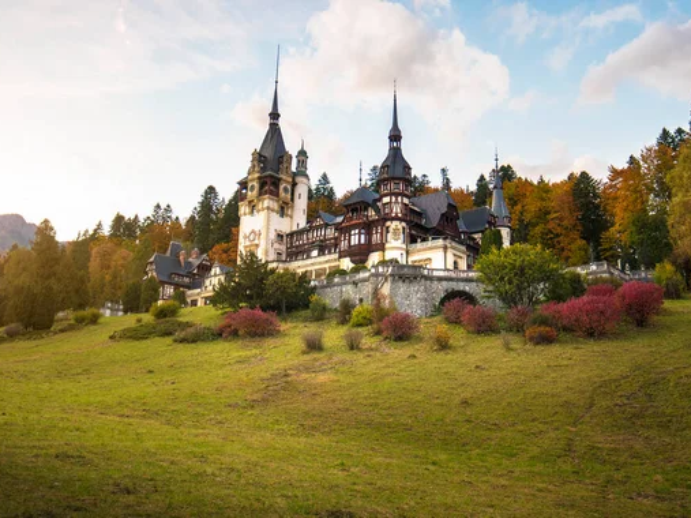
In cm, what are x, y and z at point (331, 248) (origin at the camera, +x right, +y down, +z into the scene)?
(-152, -112, 6755)

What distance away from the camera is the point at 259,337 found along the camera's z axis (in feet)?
144

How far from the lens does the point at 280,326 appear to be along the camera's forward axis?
151 feet

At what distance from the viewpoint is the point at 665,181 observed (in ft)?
191

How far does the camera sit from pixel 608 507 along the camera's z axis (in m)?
15.9

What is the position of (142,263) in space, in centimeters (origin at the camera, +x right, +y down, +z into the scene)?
(-2632, 62, 7871)

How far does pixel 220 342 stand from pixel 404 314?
13.2 meters

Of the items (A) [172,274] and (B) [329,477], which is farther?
(A) [172,274]

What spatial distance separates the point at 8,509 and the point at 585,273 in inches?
1751

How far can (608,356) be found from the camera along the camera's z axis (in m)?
31.4

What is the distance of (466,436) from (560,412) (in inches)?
174

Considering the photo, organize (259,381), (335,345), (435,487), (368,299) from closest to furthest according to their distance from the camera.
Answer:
1. (435,487)
2. (259,381)
3. (335,345)
4. (368,299)

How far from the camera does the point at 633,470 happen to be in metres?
18.9

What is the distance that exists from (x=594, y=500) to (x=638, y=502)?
1.14 m

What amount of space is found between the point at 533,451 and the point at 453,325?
2156 cm

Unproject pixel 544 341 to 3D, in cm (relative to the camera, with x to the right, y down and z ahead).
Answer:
(1132, 470, 3544)

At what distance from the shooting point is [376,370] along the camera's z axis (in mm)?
32489

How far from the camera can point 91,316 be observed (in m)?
57.6

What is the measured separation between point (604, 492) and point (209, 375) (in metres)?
22.0

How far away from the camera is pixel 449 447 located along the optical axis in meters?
21.5

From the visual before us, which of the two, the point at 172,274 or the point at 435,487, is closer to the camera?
the point at 435,487

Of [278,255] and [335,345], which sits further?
[278,255]

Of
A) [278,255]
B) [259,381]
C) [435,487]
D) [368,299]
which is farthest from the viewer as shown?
[278,255]
